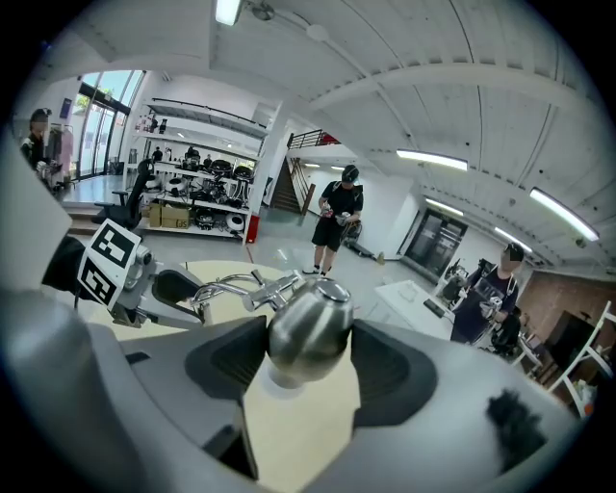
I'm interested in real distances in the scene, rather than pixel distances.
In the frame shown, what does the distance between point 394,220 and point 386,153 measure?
198.8 centimetres

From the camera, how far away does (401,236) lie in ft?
15.954

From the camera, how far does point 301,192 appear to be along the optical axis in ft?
19.595

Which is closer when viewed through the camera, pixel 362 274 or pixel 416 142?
pixel 416 142

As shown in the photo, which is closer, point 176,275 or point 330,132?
point 176,275

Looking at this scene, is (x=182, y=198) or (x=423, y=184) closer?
(x=182, y=198)

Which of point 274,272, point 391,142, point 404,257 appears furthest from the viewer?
point 404,257

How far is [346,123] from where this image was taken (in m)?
2.515

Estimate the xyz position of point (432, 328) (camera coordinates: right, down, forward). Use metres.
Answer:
(0.811, 0.541, 0.717)

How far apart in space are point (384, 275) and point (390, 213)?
2.003 meters

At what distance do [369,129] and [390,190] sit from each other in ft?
7.451

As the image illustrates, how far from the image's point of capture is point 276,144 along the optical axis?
224.8cm

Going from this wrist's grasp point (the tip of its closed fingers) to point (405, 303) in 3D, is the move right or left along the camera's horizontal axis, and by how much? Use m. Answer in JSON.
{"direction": "right", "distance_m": 0.703}

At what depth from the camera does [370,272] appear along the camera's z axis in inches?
135.32

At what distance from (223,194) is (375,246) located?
439.7cm

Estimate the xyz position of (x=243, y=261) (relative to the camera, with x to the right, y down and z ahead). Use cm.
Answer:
(-101.1, 20.7, 204.3)

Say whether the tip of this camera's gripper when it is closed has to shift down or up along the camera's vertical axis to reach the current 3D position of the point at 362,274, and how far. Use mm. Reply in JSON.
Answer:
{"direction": "down", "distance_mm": 572}

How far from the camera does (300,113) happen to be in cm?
221.2

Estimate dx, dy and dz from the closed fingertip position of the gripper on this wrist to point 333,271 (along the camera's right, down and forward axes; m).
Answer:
(0.465, 0.420, 2.758)

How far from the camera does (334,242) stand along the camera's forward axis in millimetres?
2230

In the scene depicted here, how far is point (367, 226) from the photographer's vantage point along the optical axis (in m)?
4.732

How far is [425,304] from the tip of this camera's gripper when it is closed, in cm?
136.8

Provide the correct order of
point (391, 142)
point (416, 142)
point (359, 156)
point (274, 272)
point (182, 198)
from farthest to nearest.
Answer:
point (359, 156) → point (391, 142) → point (416, 142) → point (182, 198) → point (274, 272)

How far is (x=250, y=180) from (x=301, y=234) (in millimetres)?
2195

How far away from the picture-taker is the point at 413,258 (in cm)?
548.7

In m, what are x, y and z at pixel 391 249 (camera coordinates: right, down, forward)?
(2.934, 0.084, 4.881)

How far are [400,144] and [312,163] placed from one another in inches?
170.12
